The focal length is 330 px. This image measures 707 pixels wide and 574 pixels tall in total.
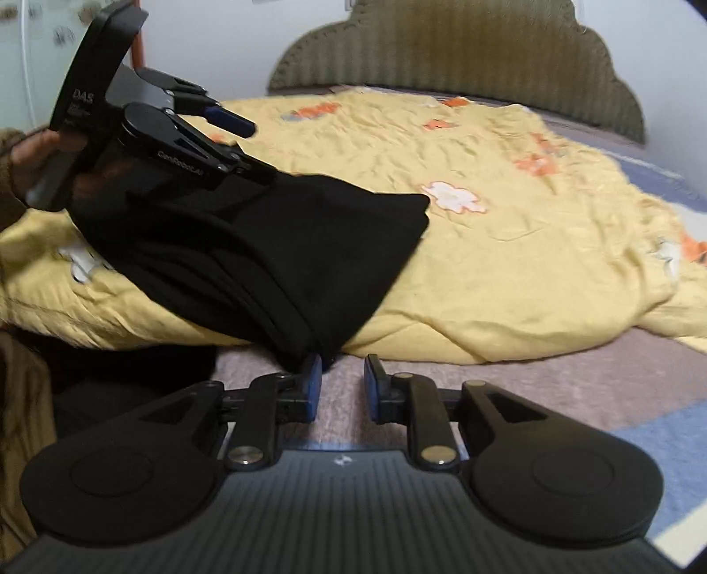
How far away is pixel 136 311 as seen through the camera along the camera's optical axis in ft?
0.65

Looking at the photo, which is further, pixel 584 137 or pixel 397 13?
pixel 397 13

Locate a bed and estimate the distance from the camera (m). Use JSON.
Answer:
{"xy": [507, 379], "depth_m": 0.210}

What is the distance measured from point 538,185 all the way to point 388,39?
1.23m

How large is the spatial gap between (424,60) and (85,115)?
152.6cm

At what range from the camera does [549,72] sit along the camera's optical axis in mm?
1154

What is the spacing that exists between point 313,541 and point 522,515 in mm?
32

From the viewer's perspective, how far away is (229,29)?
3.954ft

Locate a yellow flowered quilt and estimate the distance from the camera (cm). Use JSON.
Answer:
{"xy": [507, 247], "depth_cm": 29.1}

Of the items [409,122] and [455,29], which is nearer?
[409,122]

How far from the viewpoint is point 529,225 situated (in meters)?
0.32

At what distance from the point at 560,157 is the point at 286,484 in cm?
73.1

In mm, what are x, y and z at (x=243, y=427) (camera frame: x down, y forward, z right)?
(32, 66, -23)

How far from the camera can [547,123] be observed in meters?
1.05

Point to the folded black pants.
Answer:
[283,261]

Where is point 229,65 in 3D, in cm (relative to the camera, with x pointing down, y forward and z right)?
(-110.3, 133.0, -58.9)

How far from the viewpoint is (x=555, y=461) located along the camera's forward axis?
0.155 feet

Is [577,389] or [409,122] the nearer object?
[577,389]

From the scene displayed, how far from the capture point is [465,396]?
83 millimetres

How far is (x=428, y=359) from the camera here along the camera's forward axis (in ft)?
0.73
